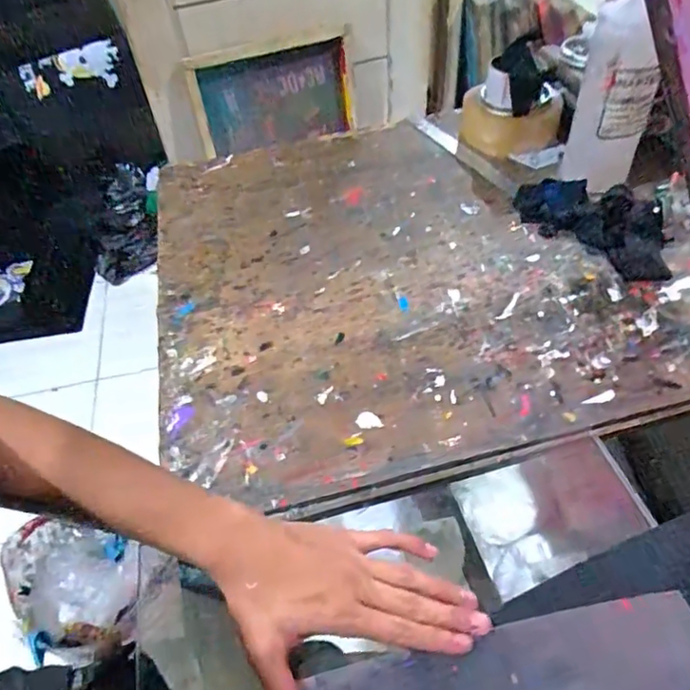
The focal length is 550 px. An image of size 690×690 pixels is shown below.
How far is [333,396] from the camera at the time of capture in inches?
21.12

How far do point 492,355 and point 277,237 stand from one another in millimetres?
313

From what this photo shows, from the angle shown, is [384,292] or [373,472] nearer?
[373,472]

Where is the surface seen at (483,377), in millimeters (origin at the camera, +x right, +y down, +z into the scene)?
(134, 32, 536)

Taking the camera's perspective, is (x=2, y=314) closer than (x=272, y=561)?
No

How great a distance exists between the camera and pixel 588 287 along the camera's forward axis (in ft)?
1.96

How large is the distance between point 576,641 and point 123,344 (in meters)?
1.34

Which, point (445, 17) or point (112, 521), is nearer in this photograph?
point (112, 521)

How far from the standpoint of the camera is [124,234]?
1.68m

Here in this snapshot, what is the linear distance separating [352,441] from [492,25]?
53.02 inches

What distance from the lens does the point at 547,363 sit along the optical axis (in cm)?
53.9

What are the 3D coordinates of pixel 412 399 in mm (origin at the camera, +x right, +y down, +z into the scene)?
(64, 52, 525)

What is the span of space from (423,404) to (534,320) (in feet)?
0.52

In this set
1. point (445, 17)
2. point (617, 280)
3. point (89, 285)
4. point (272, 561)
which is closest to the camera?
point (272, 561)

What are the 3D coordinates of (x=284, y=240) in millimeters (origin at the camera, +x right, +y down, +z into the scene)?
(-76, -131, 692)

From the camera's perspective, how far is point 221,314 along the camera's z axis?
0.62 meters

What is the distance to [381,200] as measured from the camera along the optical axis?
0.72 meters

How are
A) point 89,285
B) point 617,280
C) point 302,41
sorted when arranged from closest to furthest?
point 617,280 < point 302,41 < point 89,285

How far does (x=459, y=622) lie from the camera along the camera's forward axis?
15.04 inches

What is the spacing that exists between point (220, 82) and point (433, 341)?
3.727 ft

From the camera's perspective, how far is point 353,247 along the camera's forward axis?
673mm

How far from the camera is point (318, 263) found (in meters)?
0.66

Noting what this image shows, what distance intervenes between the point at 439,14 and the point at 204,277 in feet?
3.55
